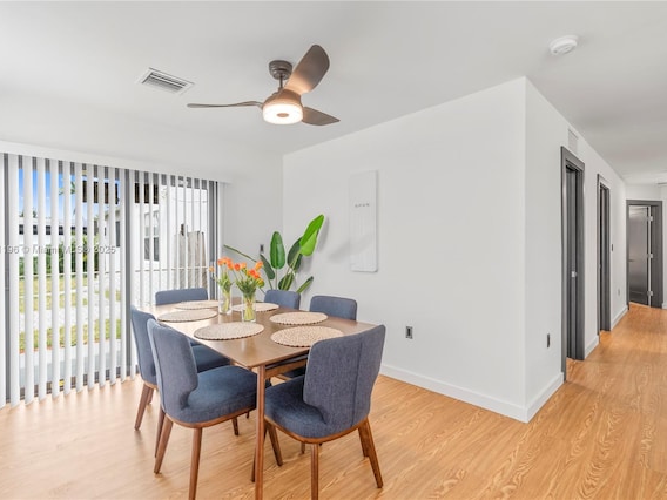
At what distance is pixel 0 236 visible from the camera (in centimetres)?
277

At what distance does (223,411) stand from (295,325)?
0.64 meters

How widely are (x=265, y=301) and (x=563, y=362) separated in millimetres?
2808

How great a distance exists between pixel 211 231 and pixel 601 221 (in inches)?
201

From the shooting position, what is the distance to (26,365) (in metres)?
2.85

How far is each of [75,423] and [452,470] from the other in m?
2.58

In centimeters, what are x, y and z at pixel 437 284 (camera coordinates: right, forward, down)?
(91, 303, 30)

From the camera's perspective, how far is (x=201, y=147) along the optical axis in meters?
3.87

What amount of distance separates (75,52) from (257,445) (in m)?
2.56

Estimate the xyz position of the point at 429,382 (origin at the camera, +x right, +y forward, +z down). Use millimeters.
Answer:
(851, 3070, 1170)

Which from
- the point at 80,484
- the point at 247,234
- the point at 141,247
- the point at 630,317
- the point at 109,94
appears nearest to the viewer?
the point at 80,484

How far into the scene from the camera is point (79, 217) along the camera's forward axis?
310 cm

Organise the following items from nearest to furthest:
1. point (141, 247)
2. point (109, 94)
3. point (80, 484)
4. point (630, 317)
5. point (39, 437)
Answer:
point (80, 484) → point (39, 437) → point (109, 94) → point (141, 247) → point (630, 317)

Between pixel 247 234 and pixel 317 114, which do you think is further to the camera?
pixel 247 234

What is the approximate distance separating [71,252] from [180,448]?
6.52 feet

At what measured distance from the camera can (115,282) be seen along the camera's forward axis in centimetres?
333

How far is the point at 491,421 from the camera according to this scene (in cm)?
250

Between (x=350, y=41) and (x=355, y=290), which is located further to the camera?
(x=355, y=290)

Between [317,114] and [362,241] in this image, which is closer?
[317,114]

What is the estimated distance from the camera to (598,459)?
6.70 ft

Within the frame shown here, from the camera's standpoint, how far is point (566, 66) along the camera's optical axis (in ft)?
7.50

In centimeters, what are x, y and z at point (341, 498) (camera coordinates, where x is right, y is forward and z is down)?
(4, 177, 126)

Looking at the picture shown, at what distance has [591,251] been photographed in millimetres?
3995
